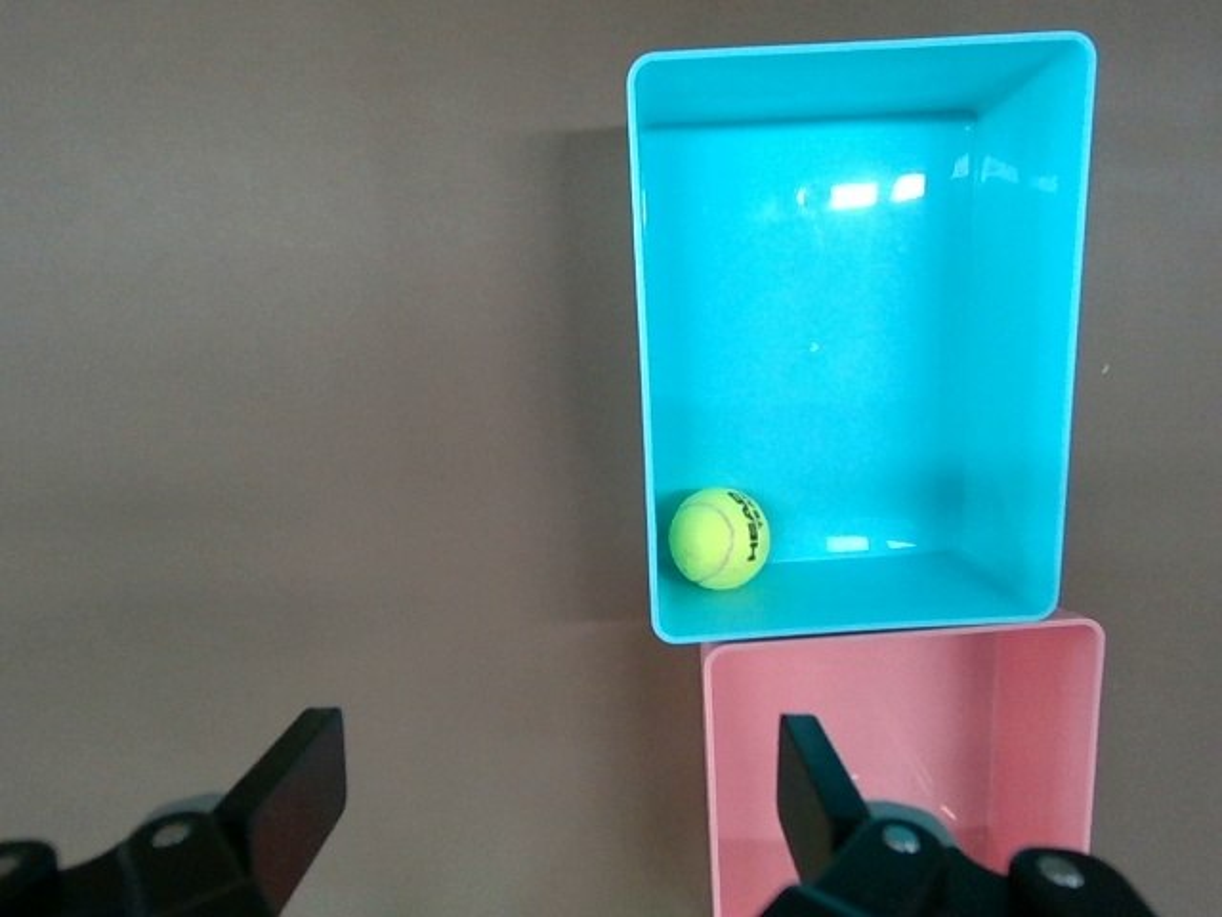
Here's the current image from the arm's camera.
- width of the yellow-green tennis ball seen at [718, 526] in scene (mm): 63
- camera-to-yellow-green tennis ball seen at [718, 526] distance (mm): 464
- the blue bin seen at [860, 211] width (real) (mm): 253
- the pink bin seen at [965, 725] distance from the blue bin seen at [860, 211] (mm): 385
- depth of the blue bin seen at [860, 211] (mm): 483
